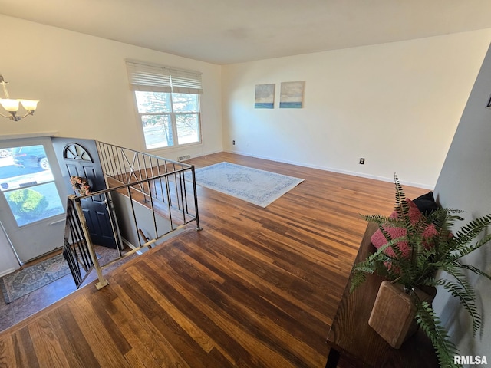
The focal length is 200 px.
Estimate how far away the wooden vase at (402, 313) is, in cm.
75.9
